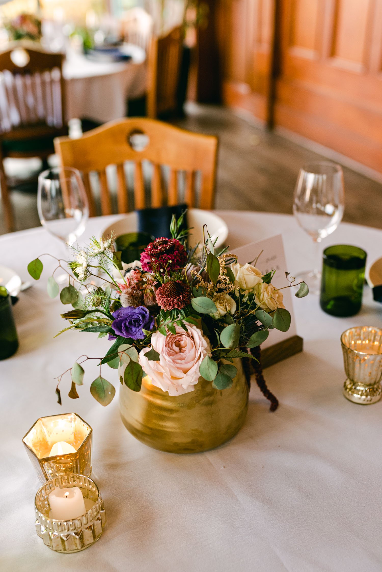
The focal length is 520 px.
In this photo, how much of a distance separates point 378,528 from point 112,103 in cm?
286

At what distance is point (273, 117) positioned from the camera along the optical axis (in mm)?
4785

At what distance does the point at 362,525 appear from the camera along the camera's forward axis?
56 cm

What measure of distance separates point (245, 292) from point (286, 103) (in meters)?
4.41

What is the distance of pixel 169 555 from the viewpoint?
1.76 ft

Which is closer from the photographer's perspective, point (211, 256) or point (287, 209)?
point (211, 256)

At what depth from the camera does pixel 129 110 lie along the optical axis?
361 cm

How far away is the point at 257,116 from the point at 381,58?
5.81 ft

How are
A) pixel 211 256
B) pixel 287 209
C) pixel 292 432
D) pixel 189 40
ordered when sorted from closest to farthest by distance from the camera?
pixel 211 256
pixel 292 432
pixel 287 209
pixel 189 40

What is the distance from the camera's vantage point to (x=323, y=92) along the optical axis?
13.2 feet

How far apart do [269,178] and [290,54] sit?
1334 mm

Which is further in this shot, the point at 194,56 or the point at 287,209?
the point at 194,56

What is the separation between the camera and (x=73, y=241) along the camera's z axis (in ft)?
3.38

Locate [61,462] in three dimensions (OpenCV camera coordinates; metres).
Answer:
(-0.15, 0.20, 0.58)

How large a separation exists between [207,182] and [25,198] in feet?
7.94

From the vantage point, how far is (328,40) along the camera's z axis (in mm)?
3805

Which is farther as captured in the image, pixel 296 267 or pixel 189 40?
pixel 189 40

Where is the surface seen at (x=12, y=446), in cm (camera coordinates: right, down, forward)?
(-24, 21, 69)

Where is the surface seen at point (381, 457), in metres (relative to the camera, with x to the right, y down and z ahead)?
(0.24, 0.21, 0.65)

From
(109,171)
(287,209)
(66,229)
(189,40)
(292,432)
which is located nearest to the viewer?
(292,432)

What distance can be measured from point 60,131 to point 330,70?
2.17 metres

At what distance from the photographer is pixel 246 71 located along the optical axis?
505 cm

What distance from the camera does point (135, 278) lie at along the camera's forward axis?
562mm
